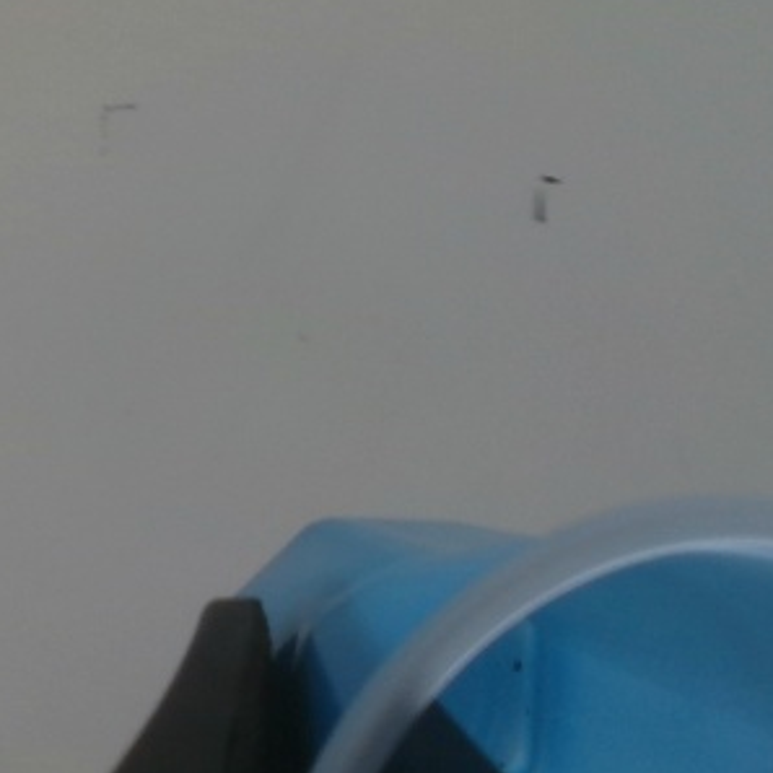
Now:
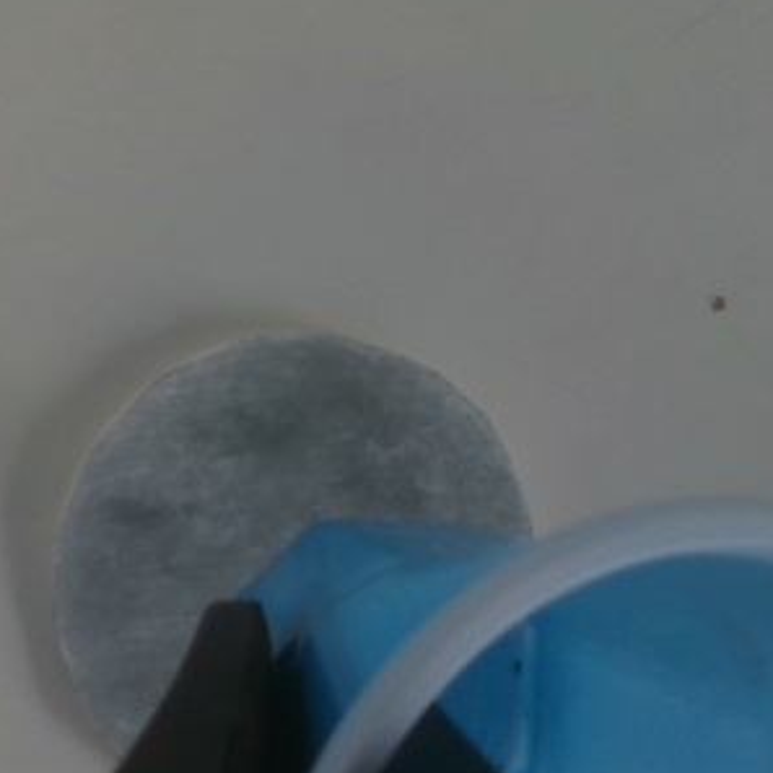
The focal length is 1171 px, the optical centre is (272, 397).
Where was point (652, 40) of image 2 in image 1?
out of view
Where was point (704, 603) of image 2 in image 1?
moved
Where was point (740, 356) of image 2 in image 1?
out of view
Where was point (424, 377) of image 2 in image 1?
out of view
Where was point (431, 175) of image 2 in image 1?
out of view
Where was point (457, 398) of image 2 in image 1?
out of view
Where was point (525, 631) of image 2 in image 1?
moved
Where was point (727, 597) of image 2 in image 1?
moved
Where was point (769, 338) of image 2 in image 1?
out of view
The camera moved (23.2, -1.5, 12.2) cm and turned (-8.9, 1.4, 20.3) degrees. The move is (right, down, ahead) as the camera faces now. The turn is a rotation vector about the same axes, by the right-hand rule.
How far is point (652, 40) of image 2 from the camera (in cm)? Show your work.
Same point in image 1: out of view, so can't triangulate
Depth by eye ≈ 22.8 cm
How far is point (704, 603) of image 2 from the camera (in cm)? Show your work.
Same point in image 1: it moved, so can't triangulate
Depth by eye ≈ 15.6 cm
